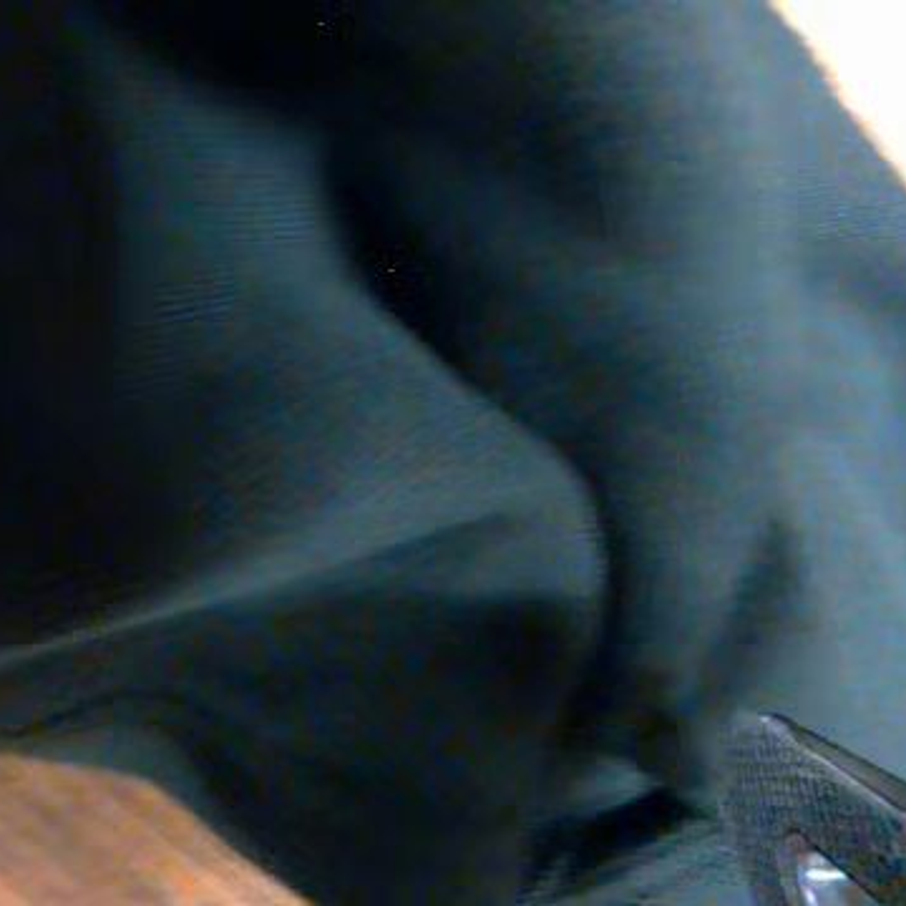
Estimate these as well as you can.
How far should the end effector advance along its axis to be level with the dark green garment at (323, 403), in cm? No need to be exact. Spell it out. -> Five centimetres
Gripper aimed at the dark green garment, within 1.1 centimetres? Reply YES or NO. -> NO
